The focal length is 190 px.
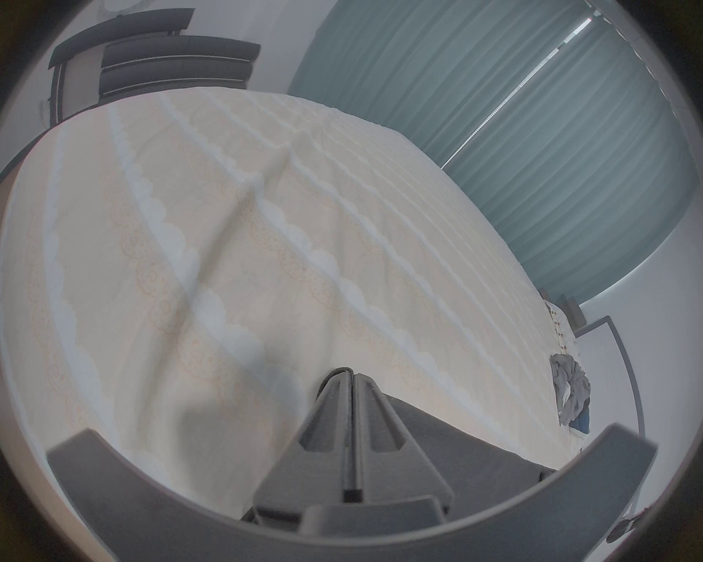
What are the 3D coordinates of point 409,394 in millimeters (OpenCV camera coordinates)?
(41, 80, 117)

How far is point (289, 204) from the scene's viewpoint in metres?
0.145

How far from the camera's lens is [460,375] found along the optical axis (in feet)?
0.504

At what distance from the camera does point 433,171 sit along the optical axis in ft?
2.262

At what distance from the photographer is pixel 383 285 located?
0.157 m

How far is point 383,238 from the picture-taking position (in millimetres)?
192

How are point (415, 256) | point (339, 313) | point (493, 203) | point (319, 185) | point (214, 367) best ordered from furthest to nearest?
point (493, 203)
point (415, 256)
point (319, 185)
point (339, 313)
point (214, 367)

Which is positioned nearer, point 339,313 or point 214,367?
point 214,367

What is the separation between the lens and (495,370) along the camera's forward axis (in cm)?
19.1

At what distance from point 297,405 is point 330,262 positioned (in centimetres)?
9.4

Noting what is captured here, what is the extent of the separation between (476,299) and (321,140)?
338mm

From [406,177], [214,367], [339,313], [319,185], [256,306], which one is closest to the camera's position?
[214,367]

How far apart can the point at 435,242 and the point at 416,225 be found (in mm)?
39

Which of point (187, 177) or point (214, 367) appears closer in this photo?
point (214, 367)

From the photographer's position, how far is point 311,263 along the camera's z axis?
5.06 inches

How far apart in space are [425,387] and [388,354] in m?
0.043

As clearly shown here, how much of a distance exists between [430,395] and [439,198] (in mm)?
471

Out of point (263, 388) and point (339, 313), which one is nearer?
point (263, 388)

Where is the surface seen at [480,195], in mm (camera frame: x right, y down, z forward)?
(942, -616, 1146)

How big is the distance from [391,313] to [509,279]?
56.1 centimetres

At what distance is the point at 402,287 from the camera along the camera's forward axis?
170mm

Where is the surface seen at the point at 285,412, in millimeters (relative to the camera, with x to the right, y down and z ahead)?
(-31, 63, 77)

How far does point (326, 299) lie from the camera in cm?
12.1
